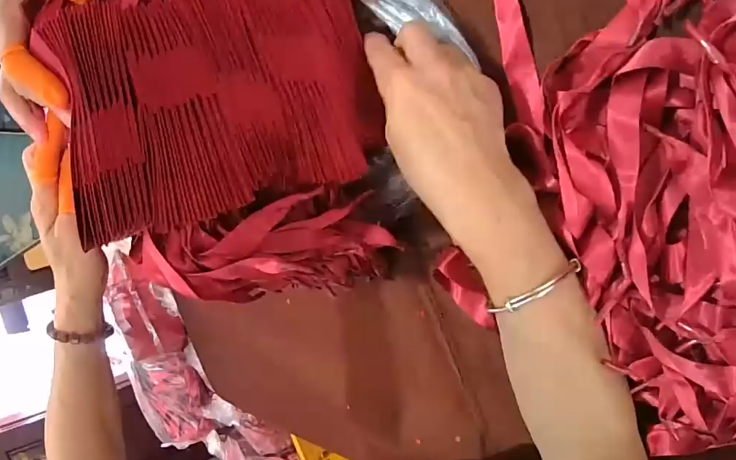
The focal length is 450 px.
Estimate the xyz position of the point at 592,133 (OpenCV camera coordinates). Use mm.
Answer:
(122, -48, 215)

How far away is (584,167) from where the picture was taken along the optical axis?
0.195m

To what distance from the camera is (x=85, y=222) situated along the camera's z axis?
0.672 feet

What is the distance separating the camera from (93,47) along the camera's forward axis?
8.11 inches

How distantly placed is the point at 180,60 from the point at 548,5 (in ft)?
0.919

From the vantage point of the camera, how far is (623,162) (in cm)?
19.4

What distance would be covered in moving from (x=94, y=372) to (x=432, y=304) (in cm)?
27.8

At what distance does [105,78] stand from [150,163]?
57mm

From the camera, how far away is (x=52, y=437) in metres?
0.271

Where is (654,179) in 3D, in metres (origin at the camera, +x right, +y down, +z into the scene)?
(0.147, -0.021, 0.194)

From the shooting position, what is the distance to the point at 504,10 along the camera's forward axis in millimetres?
234

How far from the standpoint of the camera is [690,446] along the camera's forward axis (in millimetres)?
232

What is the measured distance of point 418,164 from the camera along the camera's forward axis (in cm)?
23.6

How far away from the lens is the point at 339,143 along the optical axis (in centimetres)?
29.4

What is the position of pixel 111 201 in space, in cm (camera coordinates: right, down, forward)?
(-13.5, -1.2, 20.9)

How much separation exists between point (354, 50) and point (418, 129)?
4.63 inches
